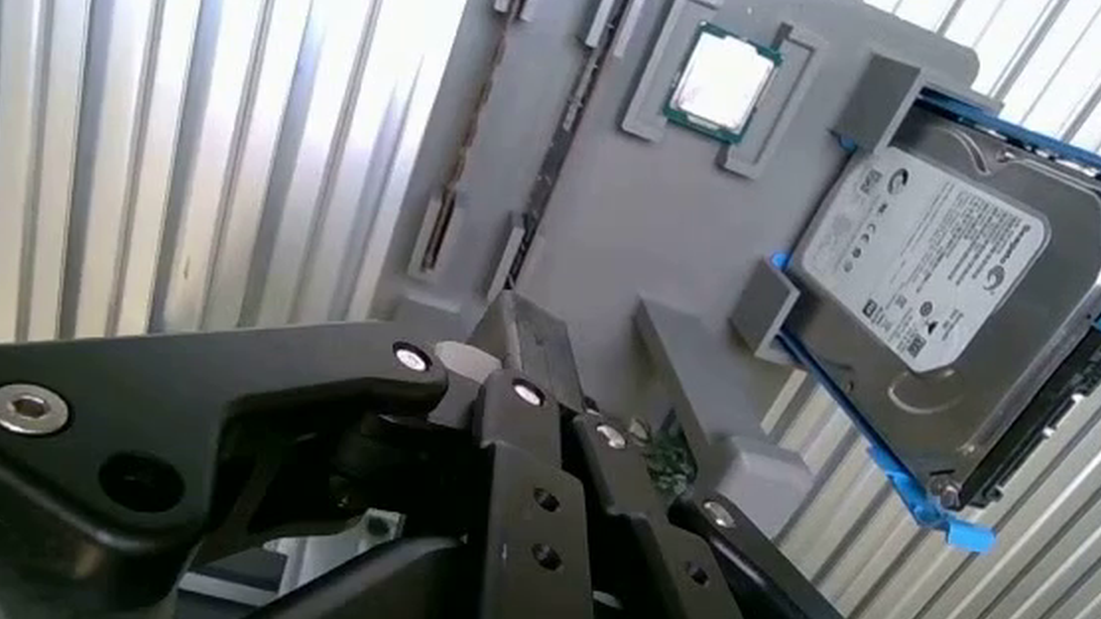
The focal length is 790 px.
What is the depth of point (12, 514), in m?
0.06
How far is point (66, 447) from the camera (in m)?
0.07
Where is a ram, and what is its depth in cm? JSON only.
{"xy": [471, 129], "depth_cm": 32.4}
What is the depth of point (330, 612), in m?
0.07
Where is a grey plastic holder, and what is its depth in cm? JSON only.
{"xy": [645, 231], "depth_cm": 34.8}
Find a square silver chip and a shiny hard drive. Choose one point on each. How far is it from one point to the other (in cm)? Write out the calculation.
Square silver chip: pixel (719, 80), depth ≈ 30.7 cm
Shiny hard drive: pixel (933, 270), depth ≈ 26.6 cm
Offset across the image ≈ 10.1 cm
Depth offset = 30.7 − 26.6 = 4.1 cm
Total distance = √(offset across the image² + depth offset²) = √(10.1² + 4.1²) = 10.9 cm
